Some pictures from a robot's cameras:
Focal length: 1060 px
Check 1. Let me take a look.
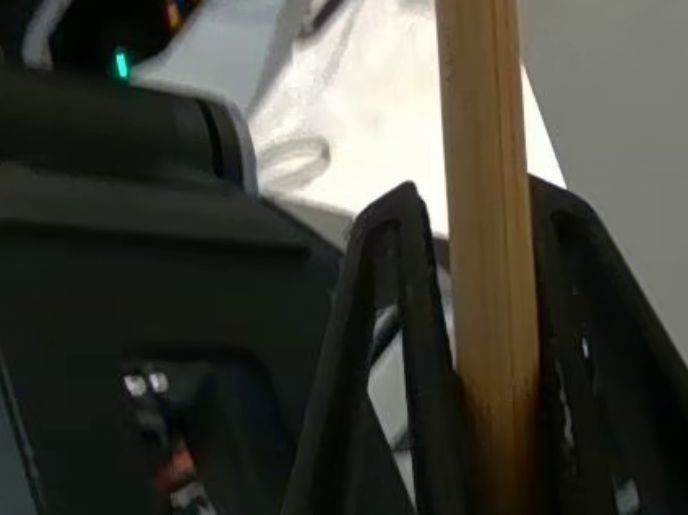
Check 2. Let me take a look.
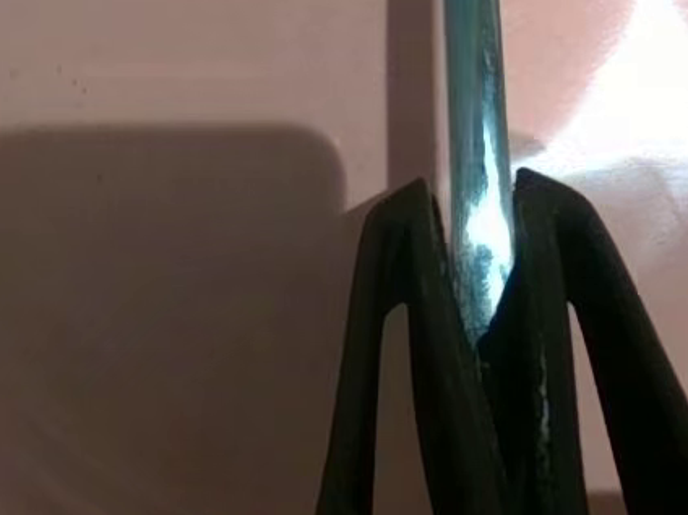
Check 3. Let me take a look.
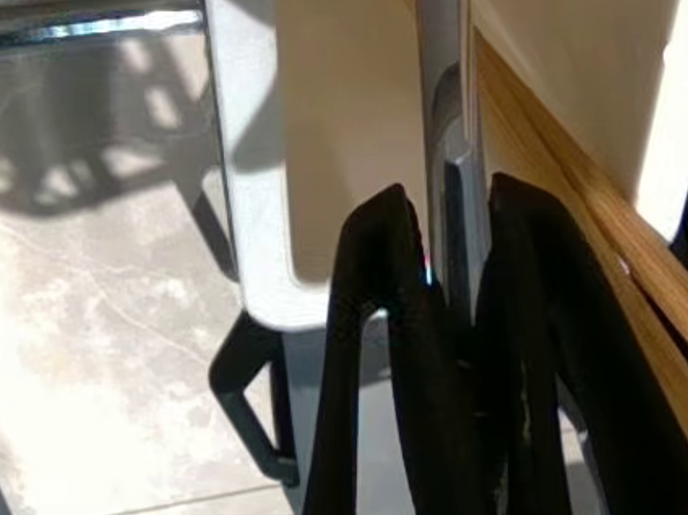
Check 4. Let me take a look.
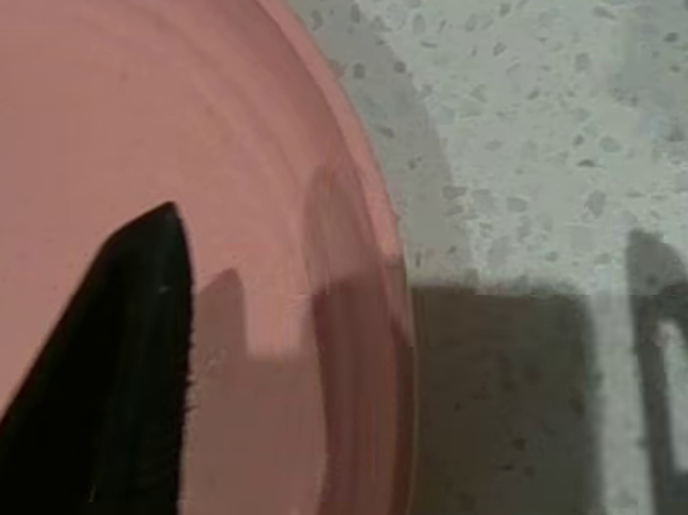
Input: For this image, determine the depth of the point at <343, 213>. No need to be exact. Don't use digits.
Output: one hundred fifty-six millimetres
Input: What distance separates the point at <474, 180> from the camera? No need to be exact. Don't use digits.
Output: one hundred seventy-four millimetres
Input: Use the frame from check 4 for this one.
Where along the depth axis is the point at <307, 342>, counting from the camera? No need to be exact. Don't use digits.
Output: one hundred sixty-four millimetres
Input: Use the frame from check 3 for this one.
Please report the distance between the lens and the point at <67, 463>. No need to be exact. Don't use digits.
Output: one thousand one hundred twenty-seven millimetres
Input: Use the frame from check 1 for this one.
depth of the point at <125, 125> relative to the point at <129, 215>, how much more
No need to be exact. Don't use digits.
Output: seventy-nine millimetres
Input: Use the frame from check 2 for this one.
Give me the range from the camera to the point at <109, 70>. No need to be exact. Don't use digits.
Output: one hundred twenty-seven millimetres
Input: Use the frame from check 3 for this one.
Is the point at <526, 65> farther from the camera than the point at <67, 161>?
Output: no
